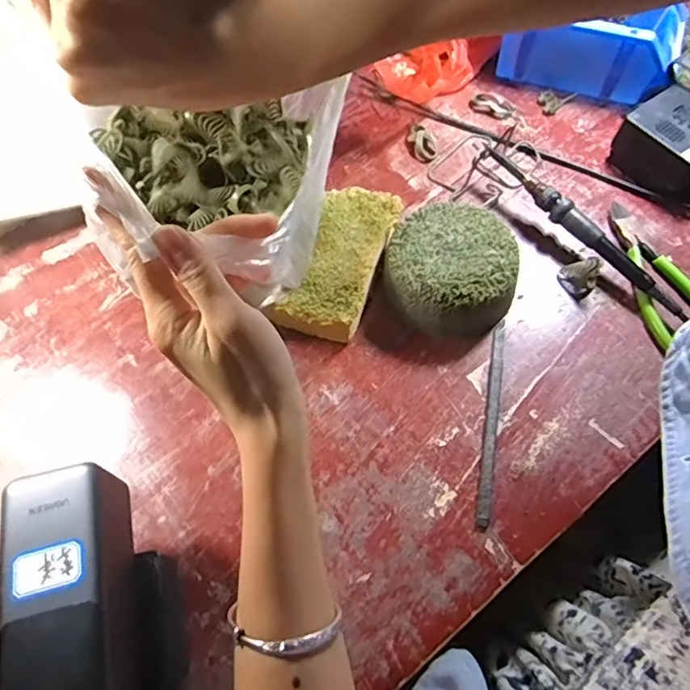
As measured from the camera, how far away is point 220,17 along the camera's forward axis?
0.710ft

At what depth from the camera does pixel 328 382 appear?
1.423 ft

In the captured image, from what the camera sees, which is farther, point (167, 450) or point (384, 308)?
point (384, 308)

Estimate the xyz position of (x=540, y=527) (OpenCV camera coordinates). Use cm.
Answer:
(13.5, 12.5, 37.8)

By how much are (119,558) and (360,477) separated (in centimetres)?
16.7

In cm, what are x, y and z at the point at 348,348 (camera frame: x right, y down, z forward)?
(0.3, 0.3, 44.6)

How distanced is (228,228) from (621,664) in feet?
0.89

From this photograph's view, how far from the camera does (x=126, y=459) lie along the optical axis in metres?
0.41

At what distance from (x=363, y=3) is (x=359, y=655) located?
1.155 feet

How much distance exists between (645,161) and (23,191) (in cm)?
55.1

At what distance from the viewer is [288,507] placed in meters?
0.27

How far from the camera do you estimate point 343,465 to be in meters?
0.40

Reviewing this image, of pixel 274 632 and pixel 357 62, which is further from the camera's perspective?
pixel 274 632

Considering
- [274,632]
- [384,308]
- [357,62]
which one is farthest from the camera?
[384,308]

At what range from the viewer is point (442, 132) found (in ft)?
1.82

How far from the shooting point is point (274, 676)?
26.0cm

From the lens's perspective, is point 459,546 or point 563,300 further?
point 563,300

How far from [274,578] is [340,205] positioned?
0.31m

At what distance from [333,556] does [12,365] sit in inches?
11.77

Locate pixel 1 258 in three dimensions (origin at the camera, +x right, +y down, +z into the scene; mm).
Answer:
(-310, -78, 496)

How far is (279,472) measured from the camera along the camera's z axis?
264 millimetres

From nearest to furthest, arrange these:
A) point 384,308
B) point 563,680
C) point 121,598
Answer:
point 121,598, point 563,680, point 384,308

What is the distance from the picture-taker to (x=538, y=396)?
1.387 ft
